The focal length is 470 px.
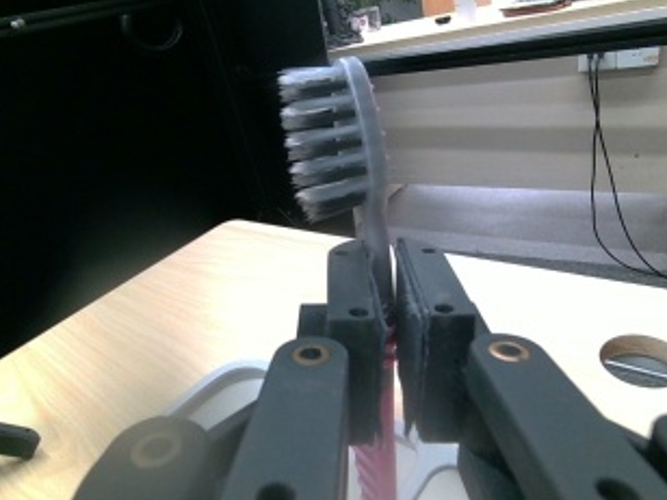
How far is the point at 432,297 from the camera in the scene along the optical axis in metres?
0.082

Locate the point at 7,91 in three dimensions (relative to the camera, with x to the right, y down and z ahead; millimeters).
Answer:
(-778, -378, 1124)

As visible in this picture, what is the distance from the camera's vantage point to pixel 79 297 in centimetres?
130.8

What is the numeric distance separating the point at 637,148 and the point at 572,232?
0.459 meters

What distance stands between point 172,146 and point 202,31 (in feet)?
1.174

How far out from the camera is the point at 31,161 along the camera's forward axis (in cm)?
117.6

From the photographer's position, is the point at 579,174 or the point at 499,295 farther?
the point at 579,174

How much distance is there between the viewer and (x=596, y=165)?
132.2 cm

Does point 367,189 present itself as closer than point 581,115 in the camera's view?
Yes

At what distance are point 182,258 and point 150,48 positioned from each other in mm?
1012

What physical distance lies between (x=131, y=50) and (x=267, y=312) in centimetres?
119.1

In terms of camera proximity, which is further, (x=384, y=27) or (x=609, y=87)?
(x=384, y=27)

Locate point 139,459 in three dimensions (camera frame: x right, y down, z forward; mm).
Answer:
(-22, 24, 53)

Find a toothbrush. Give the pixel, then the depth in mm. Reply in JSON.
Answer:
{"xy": [358, 174], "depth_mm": 91}

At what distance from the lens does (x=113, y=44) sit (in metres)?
1.302

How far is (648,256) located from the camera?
1420 millimetres

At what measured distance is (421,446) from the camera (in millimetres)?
159

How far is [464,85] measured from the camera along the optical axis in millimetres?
1430
